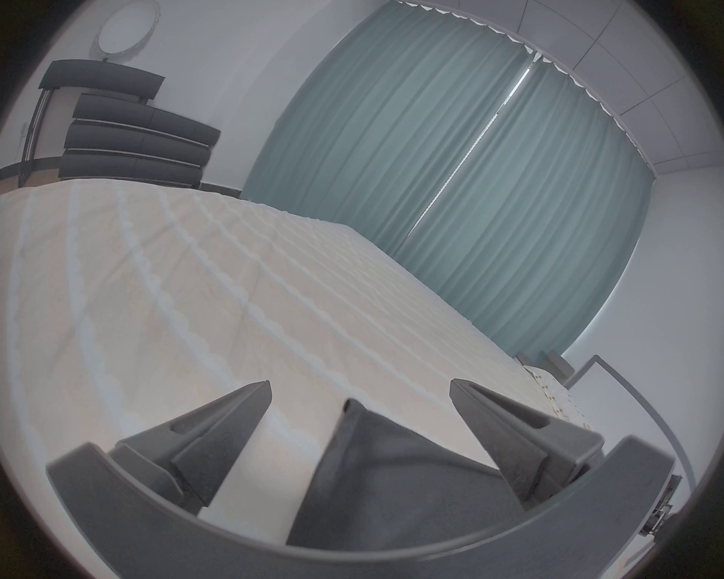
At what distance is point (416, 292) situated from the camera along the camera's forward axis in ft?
2.551

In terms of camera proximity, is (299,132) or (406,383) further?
(299,132)

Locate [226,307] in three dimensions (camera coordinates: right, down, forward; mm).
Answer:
(-136, 17, 173)

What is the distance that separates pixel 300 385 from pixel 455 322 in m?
0.761

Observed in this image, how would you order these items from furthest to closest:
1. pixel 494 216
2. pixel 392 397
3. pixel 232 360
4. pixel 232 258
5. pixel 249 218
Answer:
pixel 494 216, pixel 249 218, pixel 232 258, pixel 392 397, pixel 232 360

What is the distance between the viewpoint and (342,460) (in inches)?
4.55

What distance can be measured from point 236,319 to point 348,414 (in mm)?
139

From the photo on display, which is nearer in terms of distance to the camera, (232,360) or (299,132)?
(232,360)

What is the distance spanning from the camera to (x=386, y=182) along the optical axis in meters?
1.293

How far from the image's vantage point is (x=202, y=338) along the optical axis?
0.132 meters

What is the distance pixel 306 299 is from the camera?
272mm

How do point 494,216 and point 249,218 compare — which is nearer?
point 249,218

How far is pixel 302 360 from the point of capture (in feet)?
0.603

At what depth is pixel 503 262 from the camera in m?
1.183

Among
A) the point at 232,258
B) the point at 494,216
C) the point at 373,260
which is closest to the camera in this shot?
the point at 232,258

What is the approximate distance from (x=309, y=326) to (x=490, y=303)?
1446 mm

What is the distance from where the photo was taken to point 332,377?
0.188 meters

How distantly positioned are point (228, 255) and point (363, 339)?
0.224 m

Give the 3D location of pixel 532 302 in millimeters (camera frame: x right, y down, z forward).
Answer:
(1276, 96, 1172)

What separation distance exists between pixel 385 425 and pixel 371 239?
4.439 ft

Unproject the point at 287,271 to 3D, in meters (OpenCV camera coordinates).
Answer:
(-0.118, -0.030, 0.303)

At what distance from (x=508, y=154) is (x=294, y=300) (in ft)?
5.399

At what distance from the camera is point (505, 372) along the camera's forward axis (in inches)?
24.83
